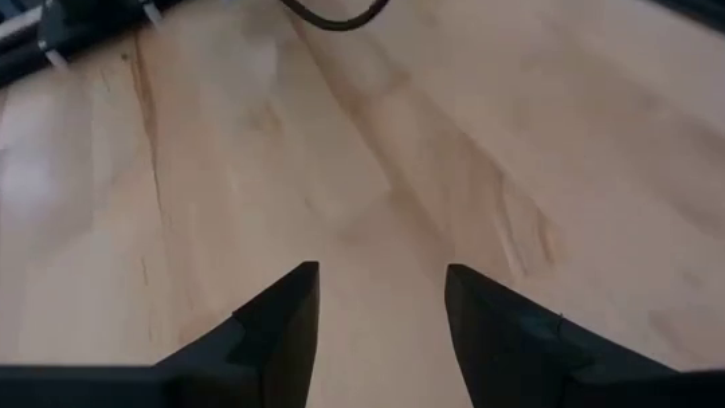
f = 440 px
- Work out how far the point at (198, 173) is from the camera's viewpoint. I need it in centimetres. Answer in JSON.
- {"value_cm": 28.2}
- Is the point at (161, 70) less than 22 cm away from where the picture was taken? Answer in JSON.
- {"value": false}
- what depth is the point at (16, 113) at
I need it in centimetres. Answer in JSON.
- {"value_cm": 39.9}
